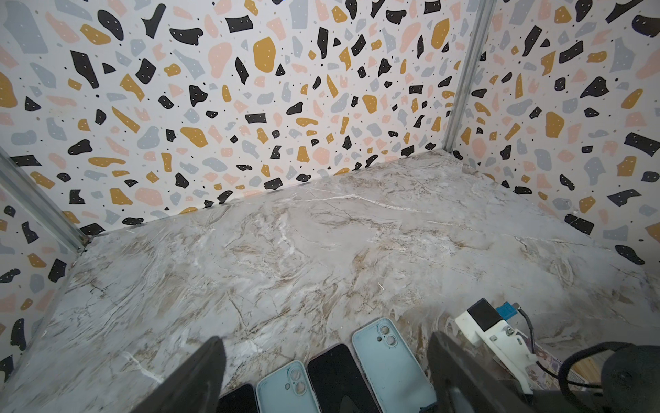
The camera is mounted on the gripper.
Estimate the gripper-frame move that brings the fingertips to the pale blue phone case at (404, 392). Roughly is fine.
right: 11 centimeters / down: 27 centimeters / forward: 13 centimeters
Gripper needs to face the black phone at (340, 386). What's the shift across and up/down? Roughly is fine.
right: 2 centimeters / down: 26 centimeters
Suppose you drive the end effector forward by 10 centimeters. Would you still come up short of the black phone at (340, 386)?
yes
